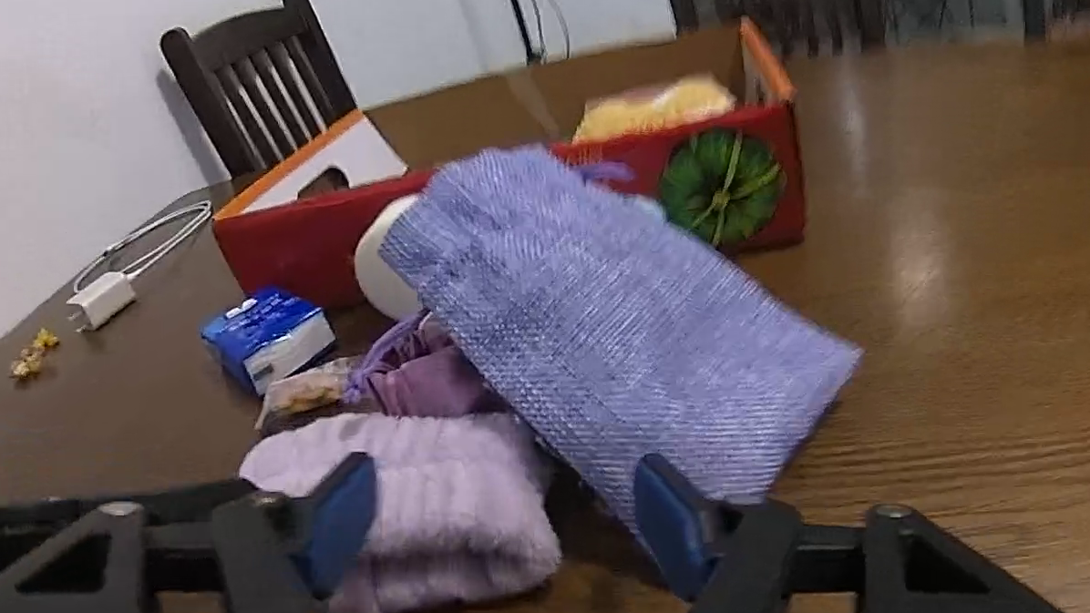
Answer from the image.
<question>If the purple knit cloth near 595,324 were picked up and set down at the mauve drawstring pouch near 422,379, which way would it have moved across the image: left or right?</question>
<answer>Left</answer>
<question>Which way across the photo must the white charger near 104,302 be dragged so that it reaches the red open box near 299,247? Answer right or left.</question>
<answer>Right</answer>
<question>Look at the folded lilac fluffy towel near 432,507. Is the white charger near 104,302 closer to the camera than that, or farther?</question>
<answer>Farther</answer>
<question>Relative to the red open box near 299,247, is the folded lilac fluffy towel near 432,507 farther from or closer to the camera?</question>
<answer>Closer</answer>
<question>As seen in the frame, should the mauve drawstring pouch near 422,379 be carried up or down to reach the red open box near 299,247?</question>
<answer>Up</answer>
<question>Versus the mauve drawstring pouch near 422,379, is the red open box near 299,247 closer or farther in camera depth?</question>
<answer>Farther</answer>
<question>In this image, would the folded lilac fluffy towel near 432,507 be right or left of the white charger near 104,302?</question>
<answer>Right</answer>
<question>The folded lilac fluffy towel near 432,507 is the goal: which vertical direction on screen gets the white charger near 104,302 there?</question>
<answer>Down</answer>
